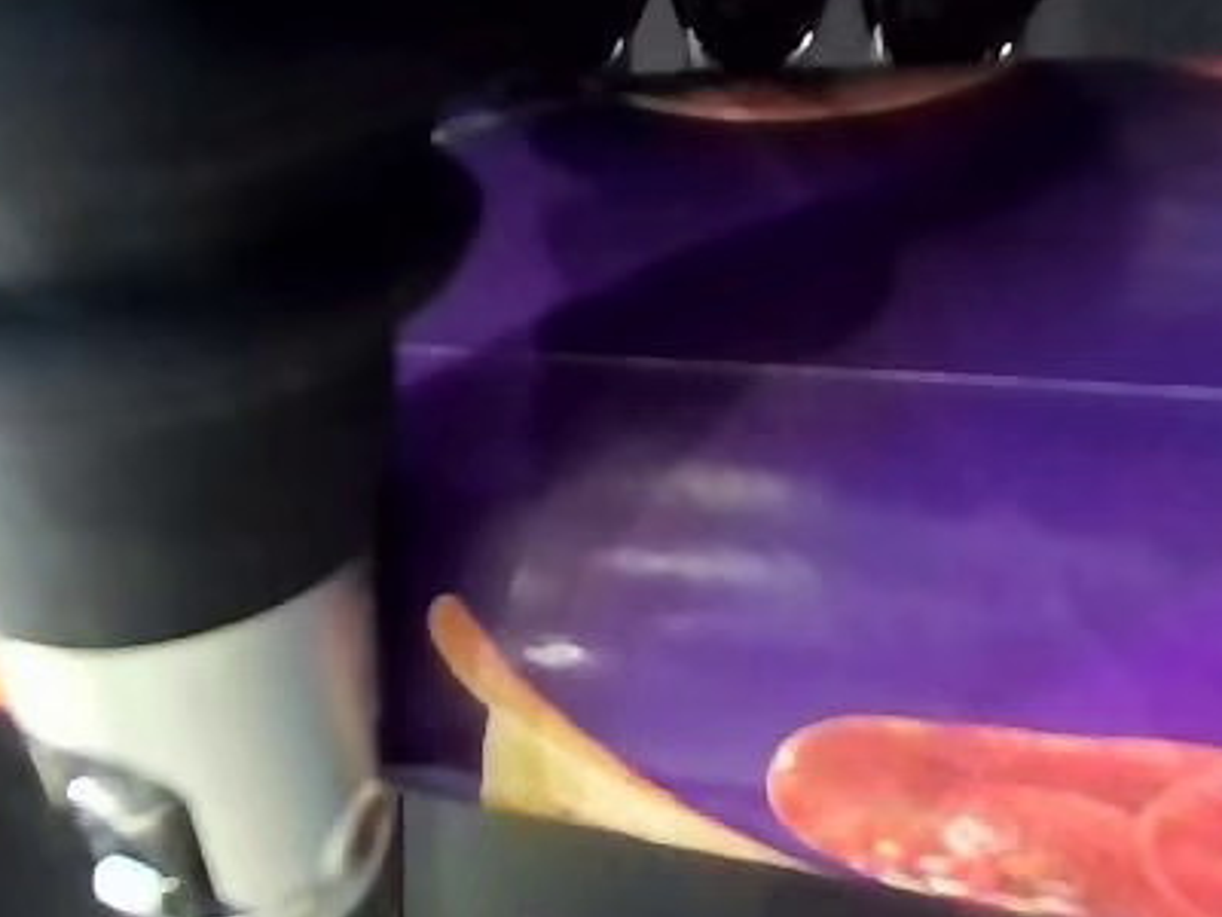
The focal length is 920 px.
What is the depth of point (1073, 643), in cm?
6.7
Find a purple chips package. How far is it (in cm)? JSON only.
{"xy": [1037, 490], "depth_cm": 6.7}
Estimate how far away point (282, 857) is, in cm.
7.7
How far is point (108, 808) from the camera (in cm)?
7.1
